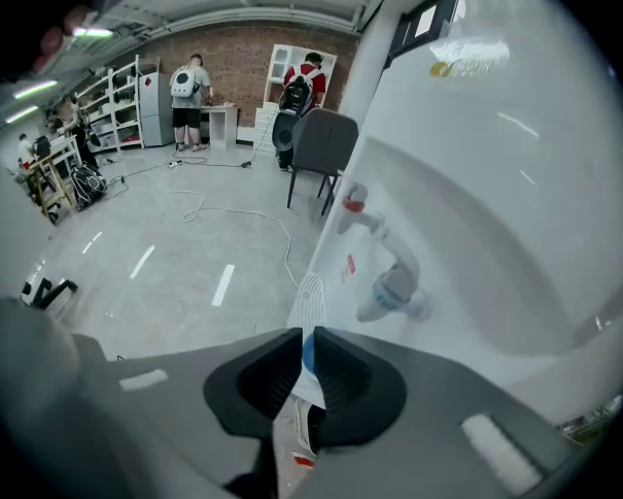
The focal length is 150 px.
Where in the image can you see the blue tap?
[389, 292]

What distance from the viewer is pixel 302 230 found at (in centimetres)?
120.6

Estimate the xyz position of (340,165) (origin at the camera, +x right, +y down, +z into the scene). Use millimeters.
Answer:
(209, -604, 1034)

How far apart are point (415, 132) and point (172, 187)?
6.355ft

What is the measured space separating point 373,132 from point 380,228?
0.110m

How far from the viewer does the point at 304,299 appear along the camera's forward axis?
1.042 feet

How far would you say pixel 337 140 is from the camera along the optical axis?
873 mm

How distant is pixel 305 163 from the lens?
1025mm

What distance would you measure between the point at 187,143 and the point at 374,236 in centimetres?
352.6

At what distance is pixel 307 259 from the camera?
1.015 meters

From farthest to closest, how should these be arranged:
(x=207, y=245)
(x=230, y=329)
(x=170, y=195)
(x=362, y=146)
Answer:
(x=170, y=195), (x=207, y=245), (x=230, y=329), (x=362, y=146)

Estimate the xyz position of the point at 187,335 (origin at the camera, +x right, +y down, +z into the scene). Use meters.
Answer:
(-0.541, 0.380, 0.523)

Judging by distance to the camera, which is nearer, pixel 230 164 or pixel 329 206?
pixel 329 206

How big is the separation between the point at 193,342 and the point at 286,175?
6.410ft

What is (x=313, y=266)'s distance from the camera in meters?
0.345

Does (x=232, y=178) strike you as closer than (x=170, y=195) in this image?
No

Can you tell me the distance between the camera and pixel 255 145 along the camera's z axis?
226.7cm

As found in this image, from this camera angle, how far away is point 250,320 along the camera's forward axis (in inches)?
26.13
